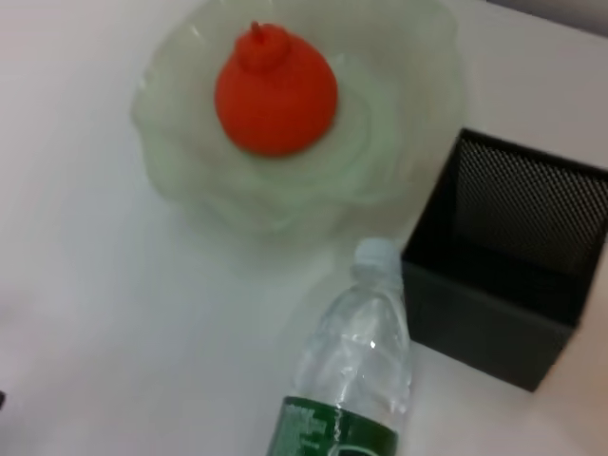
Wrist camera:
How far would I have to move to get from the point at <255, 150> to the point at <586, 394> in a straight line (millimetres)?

252 millimetres

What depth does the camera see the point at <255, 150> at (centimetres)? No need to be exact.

40 centimetres

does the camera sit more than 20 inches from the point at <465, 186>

No

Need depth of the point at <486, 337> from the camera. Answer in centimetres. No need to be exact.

28 centimetres

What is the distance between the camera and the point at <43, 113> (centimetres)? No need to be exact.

50 centimetres

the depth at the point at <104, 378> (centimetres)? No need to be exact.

36 centimetres

